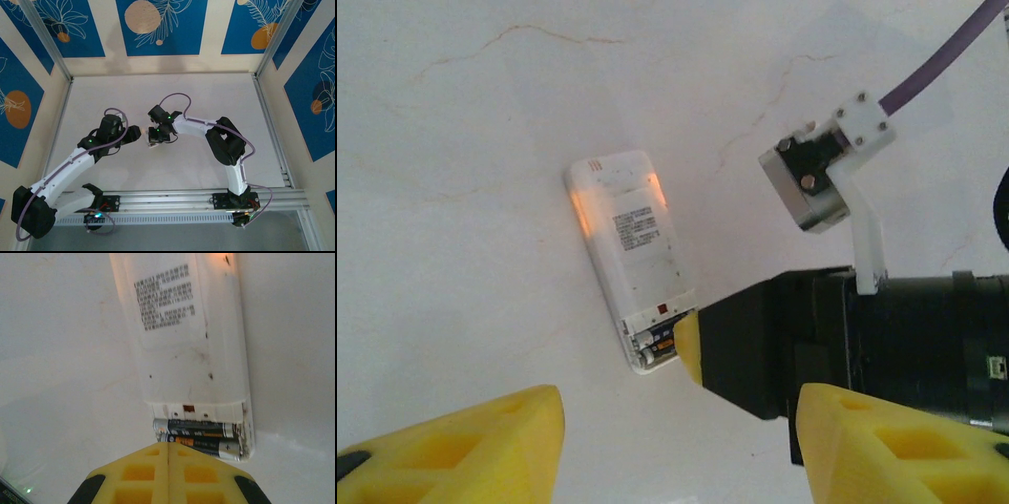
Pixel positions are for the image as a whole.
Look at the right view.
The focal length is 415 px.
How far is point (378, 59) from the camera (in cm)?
20.3
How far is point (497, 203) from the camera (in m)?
0.220
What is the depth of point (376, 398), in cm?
18.1
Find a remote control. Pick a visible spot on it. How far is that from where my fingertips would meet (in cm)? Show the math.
Where the fingertips would meet: at (680, 405), depth ≈ 9.4 cm
Remote control: at (636, 247), depth ≈ 23.7 cm
Forward = object depth - fingertip depth = 23.7 - 9.4 = 14.3 cm
Right of the fingertips ≈ -2.3 cm
Down from the fingertips ≈ -3.7 cm
Distance = √(forward² + right² + down²) = √(14.3² + (-2.3)² + (-3.7)²) = 14.9 cm
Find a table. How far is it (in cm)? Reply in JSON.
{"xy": [463, 158], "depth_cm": 21.5}
